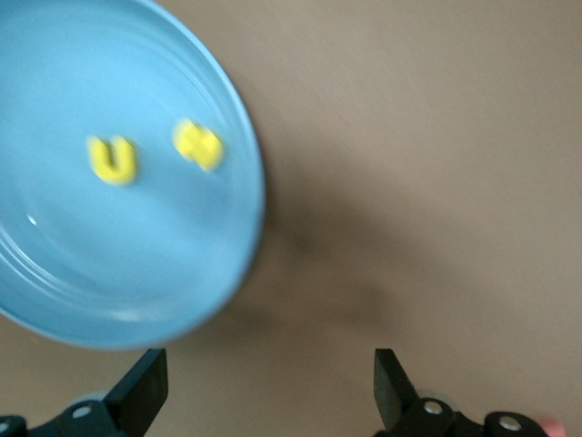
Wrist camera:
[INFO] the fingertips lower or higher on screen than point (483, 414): higher
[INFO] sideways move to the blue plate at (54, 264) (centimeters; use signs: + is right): -13.8
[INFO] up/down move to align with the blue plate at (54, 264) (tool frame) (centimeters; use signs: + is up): 3.2
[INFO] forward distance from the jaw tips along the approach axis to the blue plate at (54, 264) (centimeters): 5.5
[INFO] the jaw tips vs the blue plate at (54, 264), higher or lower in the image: lower
